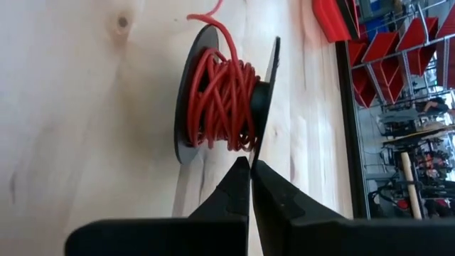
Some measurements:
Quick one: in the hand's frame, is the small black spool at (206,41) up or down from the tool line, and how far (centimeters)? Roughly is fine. Shift 6 centimeters up.
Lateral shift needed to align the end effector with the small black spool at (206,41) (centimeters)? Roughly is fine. Approximately 2 centimeters left.
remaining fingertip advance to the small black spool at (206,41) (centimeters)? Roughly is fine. 1 centimeter from the fingertips.
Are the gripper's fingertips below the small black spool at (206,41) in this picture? Yes.
